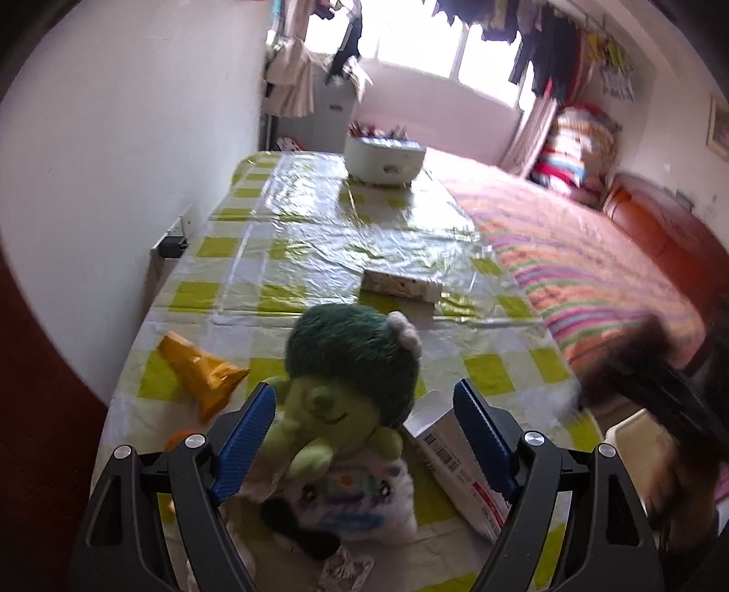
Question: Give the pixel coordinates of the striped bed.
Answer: column 592, row 255

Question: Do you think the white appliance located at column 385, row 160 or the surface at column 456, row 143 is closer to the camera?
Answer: white appliance located at column 385, row 160

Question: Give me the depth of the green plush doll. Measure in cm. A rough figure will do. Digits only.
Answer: 15

